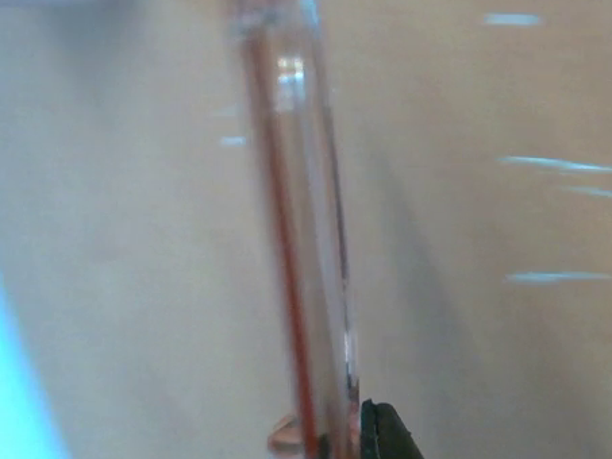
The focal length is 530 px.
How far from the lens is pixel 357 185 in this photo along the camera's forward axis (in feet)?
0.58

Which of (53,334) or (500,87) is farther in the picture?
(53,334)

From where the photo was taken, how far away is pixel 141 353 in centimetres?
30.9

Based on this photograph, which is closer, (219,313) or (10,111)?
(219,313)

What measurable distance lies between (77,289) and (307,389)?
0.20 meters

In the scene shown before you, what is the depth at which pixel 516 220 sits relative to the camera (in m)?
0.14

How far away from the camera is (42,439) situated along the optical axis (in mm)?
452

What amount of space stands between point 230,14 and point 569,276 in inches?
5.84

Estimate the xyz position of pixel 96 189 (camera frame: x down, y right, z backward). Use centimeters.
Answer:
(-2.2, -11.6, -30.1)

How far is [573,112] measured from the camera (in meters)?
0.13

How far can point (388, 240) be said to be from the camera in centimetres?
17.3

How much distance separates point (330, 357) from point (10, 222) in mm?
309

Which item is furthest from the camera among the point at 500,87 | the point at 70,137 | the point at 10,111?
the point at 10,111

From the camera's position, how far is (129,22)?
9.63 inches

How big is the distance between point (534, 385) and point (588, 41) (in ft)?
0.31

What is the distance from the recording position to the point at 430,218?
0.16 m

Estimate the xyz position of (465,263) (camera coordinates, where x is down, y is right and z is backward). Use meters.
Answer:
(0.010, 0.048, -0.155)

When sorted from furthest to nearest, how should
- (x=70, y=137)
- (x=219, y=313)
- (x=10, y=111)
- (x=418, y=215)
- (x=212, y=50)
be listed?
(x=10, y=111)
(x=70, y=137)
(x=219, y=313)
(x=212, y=50)
(x=418, y=215)

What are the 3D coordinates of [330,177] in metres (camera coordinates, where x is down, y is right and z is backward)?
(-0.018, 0.009, -0.184)

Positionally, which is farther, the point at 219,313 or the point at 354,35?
the point at 219,313

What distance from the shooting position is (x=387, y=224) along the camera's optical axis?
6.77 inches

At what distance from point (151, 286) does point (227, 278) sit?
0.07m

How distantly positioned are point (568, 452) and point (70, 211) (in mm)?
294
